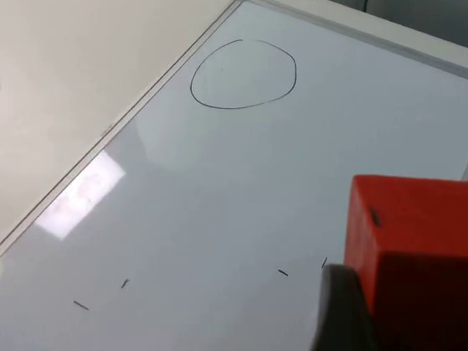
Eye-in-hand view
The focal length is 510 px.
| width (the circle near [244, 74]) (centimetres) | 13.0 |
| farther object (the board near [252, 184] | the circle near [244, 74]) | circle |
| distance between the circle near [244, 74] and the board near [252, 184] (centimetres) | 16.7 |
